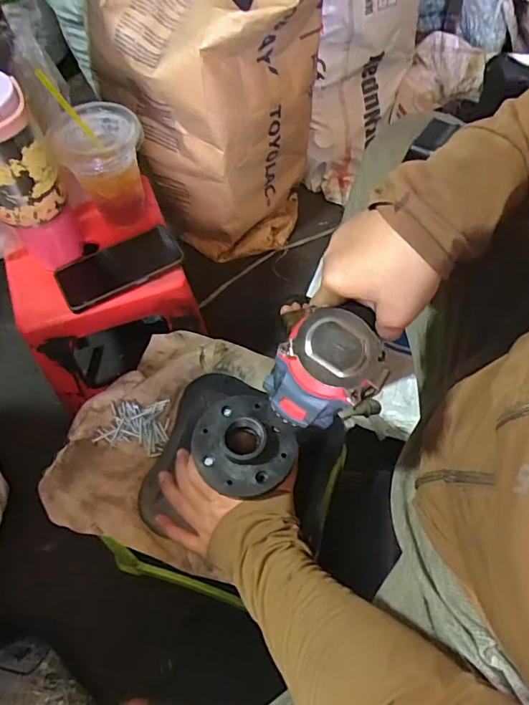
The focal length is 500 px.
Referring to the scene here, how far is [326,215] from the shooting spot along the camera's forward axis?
41.54 inches

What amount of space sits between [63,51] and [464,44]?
923 millimetres

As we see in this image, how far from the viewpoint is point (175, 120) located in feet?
2.513

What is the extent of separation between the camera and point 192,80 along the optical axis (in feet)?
2.237

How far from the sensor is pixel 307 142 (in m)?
0.953

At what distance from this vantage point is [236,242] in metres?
0.967

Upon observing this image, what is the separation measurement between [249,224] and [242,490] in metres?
0.608

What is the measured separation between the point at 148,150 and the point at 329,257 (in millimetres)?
625

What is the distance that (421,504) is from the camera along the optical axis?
0.373 meters

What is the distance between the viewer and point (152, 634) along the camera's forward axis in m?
0.692

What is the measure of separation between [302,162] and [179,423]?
0.629 metres

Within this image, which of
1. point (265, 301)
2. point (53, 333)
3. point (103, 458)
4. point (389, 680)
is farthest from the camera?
point (265, 301)

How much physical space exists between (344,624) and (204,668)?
1.530ft

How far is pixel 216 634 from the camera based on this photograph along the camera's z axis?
0.707m

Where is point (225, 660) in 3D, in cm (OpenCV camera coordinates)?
(-5.4, 42.2, 67.9)

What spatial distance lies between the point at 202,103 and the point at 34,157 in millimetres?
279

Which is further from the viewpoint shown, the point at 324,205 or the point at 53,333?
the point at 324,205

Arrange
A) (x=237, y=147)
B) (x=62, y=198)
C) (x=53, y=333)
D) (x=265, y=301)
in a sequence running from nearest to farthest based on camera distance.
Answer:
(x=62, y=198) < (x=53, y=333) < (x=237, y=147) < (x=265, y=301)

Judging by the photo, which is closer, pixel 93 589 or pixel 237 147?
pixel 93 589

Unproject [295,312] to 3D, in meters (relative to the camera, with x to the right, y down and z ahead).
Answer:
(0.056, -0.072, 0.898)

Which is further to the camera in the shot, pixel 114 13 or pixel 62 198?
pixel 114 13

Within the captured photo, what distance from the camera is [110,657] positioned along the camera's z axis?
0.655m

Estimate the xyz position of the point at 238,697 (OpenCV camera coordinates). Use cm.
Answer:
(-3.4, 44.5, 63.9)
